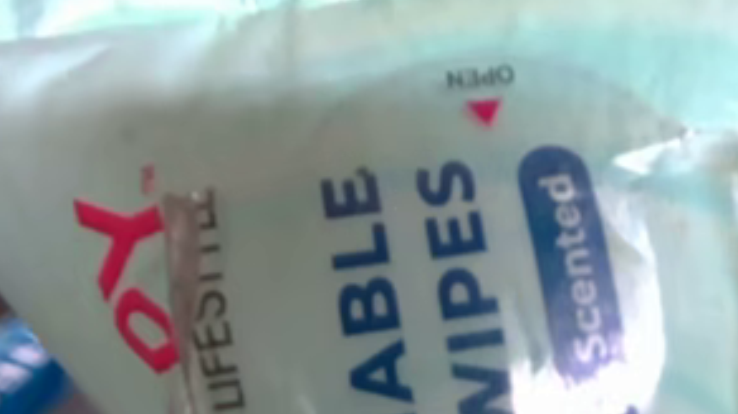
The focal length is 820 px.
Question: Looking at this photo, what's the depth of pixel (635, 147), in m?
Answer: 0.075 metres

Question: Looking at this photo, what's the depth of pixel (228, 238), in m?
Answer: 0.078 metres

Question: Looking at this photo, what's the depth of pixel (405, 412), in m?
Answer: 0.070 metres

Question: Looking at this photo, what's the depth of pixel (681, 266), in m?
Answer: 0.073 metres

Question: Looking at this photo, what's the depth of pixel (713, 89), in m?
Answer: 0.079 metres

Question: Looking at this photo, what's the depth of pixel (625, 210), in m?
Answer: 0.073 metres

